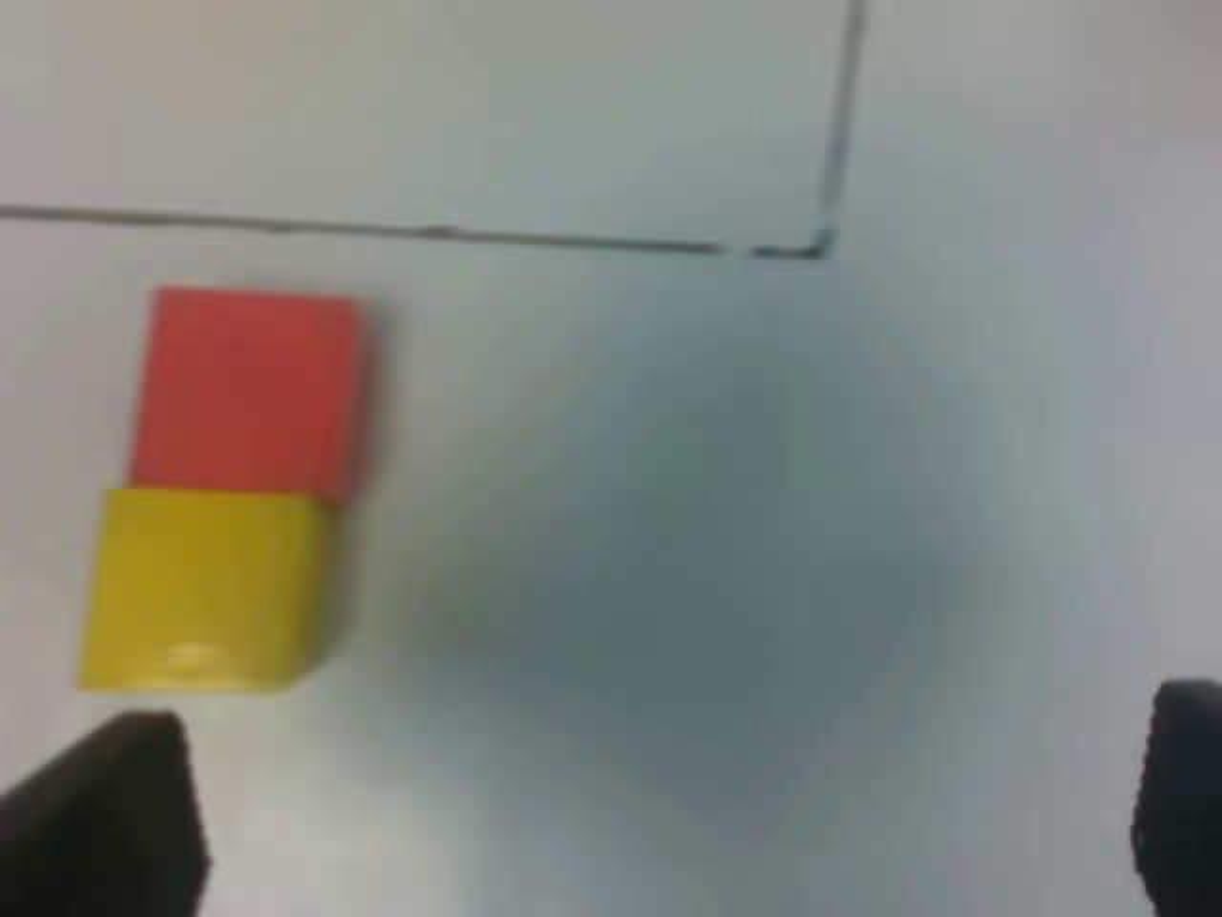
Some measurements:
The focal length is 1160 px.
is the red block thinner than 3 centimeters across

No

